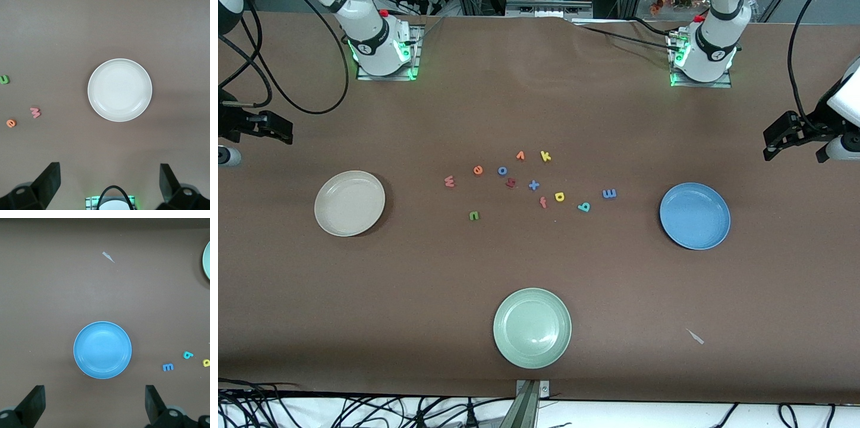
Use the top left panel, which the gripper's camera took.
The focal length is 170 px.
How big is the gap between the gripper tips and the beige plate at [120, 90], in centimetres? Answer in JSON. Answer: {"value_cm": 39.2}
